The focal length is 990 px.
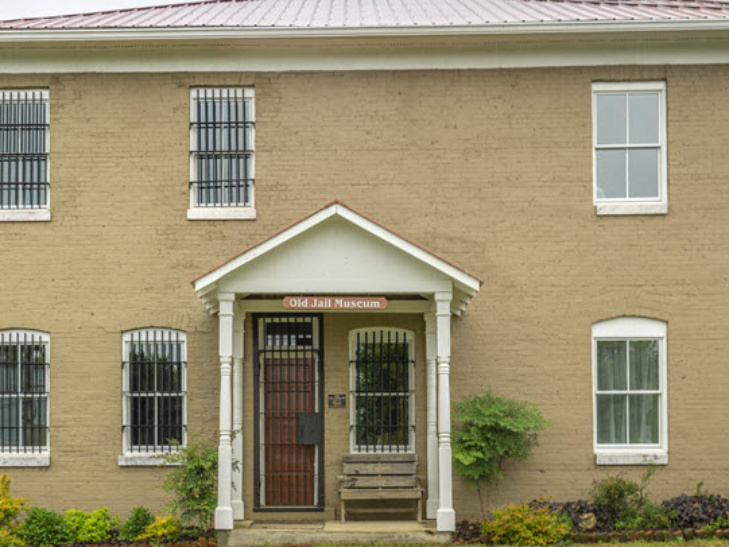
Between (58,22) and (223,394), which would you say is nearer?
(223,394)

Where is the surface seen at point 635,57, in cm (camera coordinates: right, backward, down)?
(373, -1407, -300)

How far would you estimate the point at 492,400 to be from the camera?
43.4 feet

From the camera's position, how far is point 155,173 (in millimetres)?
13687

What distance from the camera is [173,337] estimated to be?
536 inches

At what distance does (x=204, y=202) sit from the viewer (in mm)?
13806

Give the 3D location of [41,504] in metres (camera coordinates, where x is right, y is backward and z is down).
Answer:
(-4.44, -13.23, 3.18)

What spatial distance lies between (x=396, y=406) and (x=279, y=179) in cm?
355

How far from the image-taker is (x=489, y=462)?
43.0ft

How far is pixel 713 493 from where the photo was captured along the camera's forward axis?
45.0 feet

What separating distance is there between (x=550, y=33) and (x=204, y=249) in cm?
555

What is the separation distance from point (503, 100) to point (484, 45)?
81 centimetres

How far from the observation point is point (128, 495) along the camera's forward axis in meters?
13.3

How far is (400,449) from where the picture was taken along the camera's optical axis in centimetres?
1374

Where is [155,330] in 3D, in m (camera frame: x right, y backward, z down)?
(-2.92, -13.61, 0.80)

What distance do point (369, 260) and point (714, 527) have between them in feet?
18.4

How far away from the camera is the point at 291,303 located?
12.0 meters

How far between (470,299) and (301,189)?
9.16 ft

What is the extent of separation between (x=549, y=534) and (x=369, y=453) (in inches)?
103
